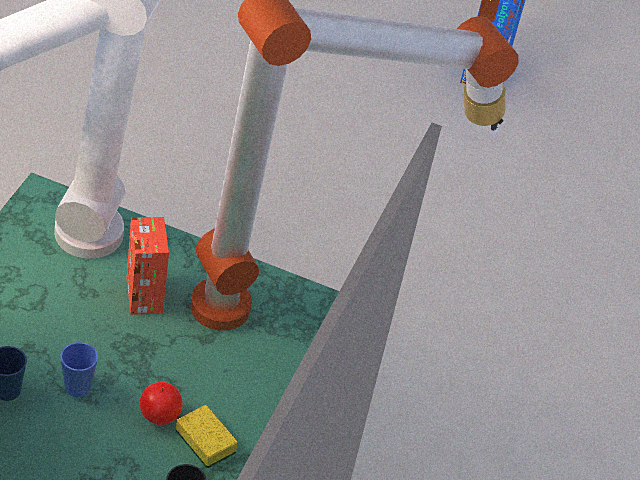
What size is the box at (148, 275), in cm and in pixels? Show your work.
True size ≈ 19.7 cm
Edges: (148, 217), (148, 313)
Size in the image = 313 - 217 = 96 px
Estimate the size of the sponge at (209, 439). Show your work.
True size ≈ 10.9 cm
Edges: (188, 414), (225, 458)
Size in the image = √((225 - 188)² + (458 - 414)²) = 57 px
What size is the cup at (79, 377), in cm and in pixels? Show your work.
True size ≈ 10.1 cm
Edges: (79, 342), (79, 396)
Size in the image = 396 - 342 = 54 px
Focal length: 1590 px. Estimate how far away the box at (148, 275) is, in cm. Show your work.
Depth = focal length × true size / size in the image = 1590 × 19.7 / 96 = 326.3 cm
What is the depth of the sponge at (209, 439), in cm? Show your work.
Depth = focal length × true size / size in the image = 1590 × 10.9 / 57 = 304.1 cm
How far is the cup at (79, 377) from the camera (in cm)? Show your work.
Depth = focal length × true size / size in the image = 1590 × 10.1 / 54 = 297.4 cm
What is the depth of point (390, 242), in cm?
278.5
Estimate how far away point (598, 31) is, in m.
5.044
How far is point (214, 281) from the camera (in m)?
3.021
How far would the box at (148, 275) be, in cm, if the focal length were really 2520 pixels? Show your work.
Depth = focal length × true size / size in the image = 2520 × 19.7 / 96 = 517.1 cm
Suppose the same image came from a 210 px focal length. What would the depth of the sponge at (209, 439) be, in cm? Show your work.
Depth = focal length × true size / size in the image = 210 × 10.9 / 57 = 40.2 cm
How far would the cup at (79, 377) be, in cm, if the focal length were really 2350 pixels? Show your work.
Depth = focal length × true size / size in the image = 2350 × 10.1 / 54 = 439.5 cm
